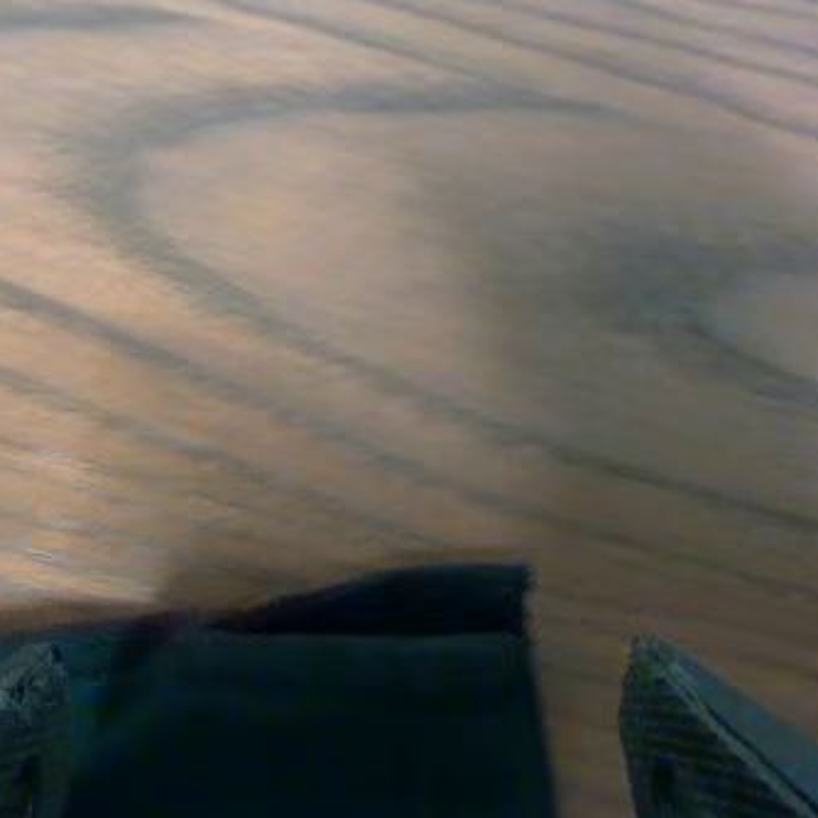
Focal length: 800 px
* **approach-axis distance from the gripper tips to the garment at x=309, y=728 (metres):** 0.014
